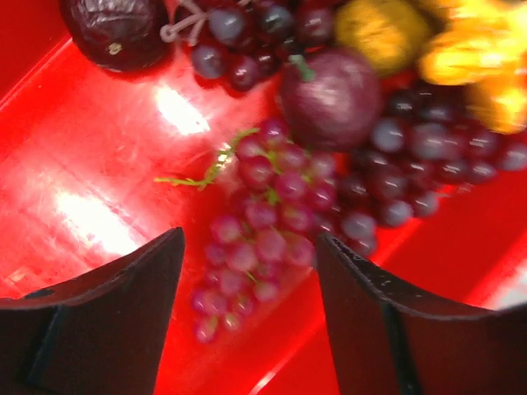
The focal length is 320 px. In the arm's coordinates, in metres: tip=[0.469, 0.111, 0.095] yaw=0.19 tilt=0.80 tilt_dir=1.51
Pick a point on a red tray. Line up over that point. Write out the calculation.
Red tray: at (90, 133)
Going straight down, the gripper lands at: (236, 222)
Error right in the picture: about -0.084 m
Error up in the picture: about 0.052 m
Picture right, in the arm's axes = (cos(yaw), sin(yaw)) = (cos(0.19), sin(0.19)) = (0.982, 0.189)
Picture up, in the arm's axes = (-sin(yaw), cos(yaw)) = (-0.189, 0.982)
Move = error right * picture right + error up * picture up = -0.084 * (0.982, 0.189) + 0.052 * (-0.189, 0.982) = (-0.092, 0.035) m
Target = tip + move = (0.469, 0.111) + (-0.092, 0.035) = (0.377, 0.146) m
Distance to move = sqrt((-0.092)^2 + 0.035^2) = 0.098 m
Lined up already (within 0.02 m)? 0.098 >= 0.02, so no
